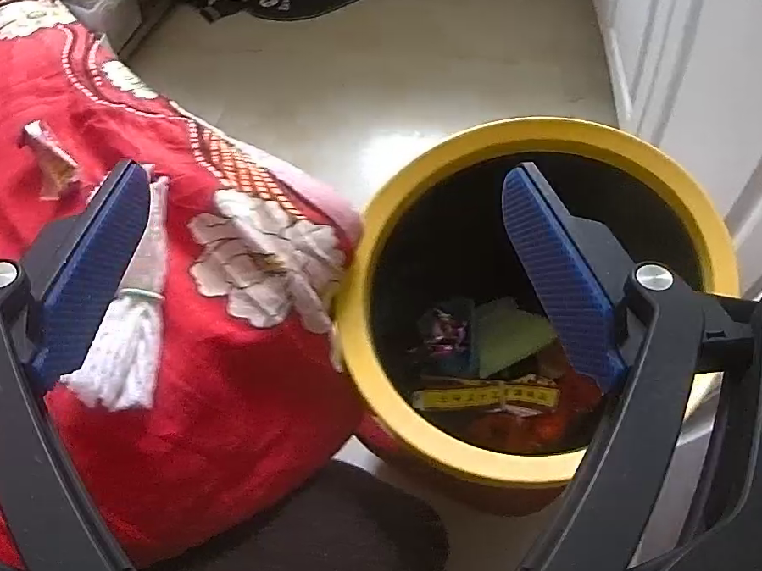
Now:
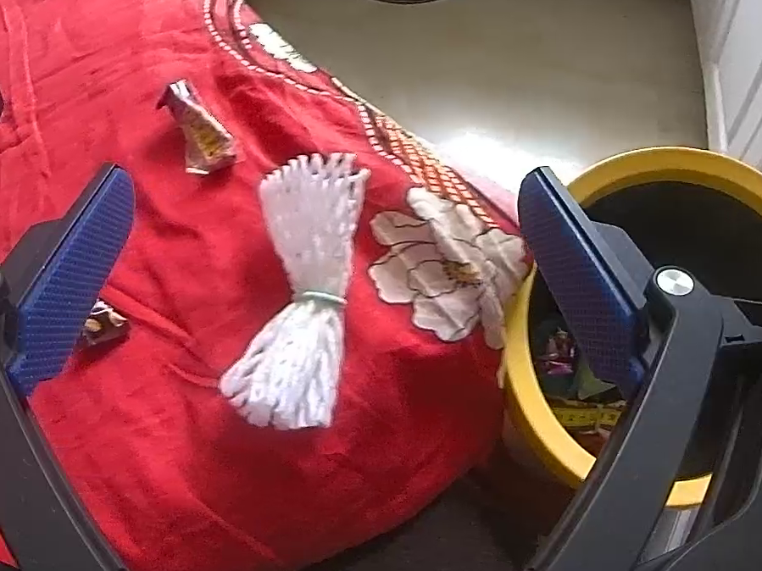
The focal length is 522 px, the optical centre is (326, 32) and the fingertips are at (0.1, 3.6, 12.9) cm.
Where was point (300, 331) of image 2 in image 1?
[117, 323]
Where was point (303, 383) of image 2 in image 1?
[120, 368]
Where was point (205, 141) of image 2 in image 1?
[57, 171]
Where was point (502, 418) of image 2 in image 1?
[354, 401]
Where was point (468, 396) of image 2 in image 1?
[300, 380]
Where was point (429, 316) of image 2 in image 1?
[243, 305]
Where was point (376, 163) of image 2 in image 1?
[192, 172]
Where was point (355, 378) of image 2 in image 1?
[177, 364]
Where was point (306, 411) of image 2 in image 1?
[126, 393]
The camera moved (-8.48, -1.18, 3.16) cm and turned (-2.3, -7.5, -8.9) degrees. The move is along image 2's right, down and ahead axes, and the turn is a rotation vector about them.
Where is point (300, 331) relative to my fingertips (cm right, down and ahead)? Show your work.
Same point in image 1: (117, 323)
Lens distortion: too large to triangulate
Depth ≈ 20.4 cm
Right of the camera ≈ -1.2 cm
Down from the camera ≈ 13.3 cm
From the fingertips = (right, down, depth) − fingertips = (-1.2, 13.3, 20.4) − (0.1, 3.6, 12.9) = (-1.3, 9.7, 7.5) cm
Between the fingers? no
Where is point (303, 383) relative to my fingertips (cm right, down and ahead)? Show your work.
Same point in image 1: (120, 368)
Lens distortion: too large to triangulate
Depth ≈ 18.3 cm
Right of the camera ≈ -1.0 cm
Down from the camera ≈ 14.8 cm
From the fingertips = (right, down, depth) − fingertips = (-1.0, 14.8, 18.3) − (0.1, 3.6, 12.9) = (-1.1, 11.2, 5.4) cm
Between the fingers? no
